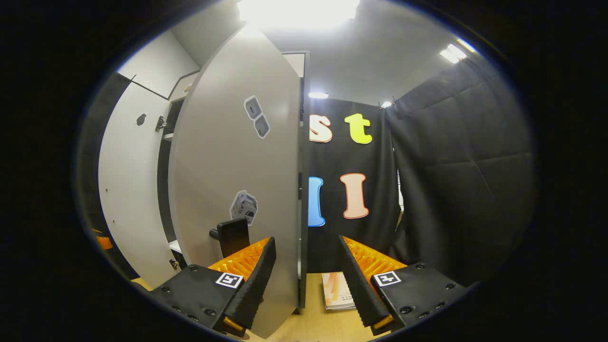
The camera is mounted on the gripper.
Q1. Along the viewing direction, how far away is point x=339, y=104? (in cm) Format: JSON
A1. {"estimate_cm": 102.1}

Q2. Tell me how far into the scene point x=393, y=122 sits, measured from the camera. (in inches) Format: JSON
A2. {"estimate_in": 36.9}

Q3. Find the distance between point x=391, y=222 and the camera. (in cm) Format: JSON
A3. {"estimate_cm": 83.9}

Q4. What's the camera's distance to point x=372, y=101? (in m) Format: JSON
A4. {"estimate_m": 1.132}

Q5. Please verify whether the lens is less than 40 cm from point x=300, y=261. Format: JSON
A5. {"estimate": true}

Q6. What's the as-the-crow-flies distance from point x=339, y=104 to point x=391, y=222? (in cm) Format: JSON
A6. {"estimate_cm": 103.9}

